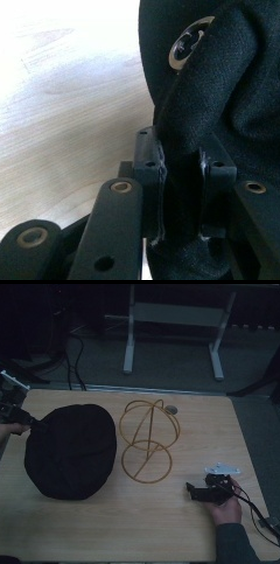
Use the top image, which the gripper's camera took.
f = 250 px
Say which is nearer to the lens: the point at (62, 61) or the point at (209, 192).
point at (209, 192)

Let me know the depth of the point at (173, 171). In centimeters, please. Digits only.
9.0

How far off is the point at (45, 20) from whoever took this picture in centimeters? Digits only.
25.6

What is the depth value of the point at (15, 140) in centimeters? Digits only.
23.3

